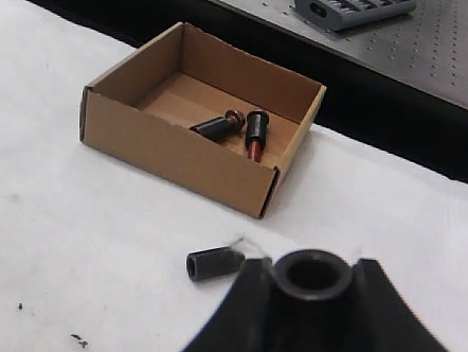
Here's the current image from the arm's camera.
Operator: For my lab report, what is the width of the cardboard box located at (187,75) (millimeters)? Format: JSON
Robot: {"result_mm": 154}
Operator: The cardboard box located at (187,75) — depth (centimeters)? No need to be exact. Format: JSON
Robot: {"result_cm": 51}
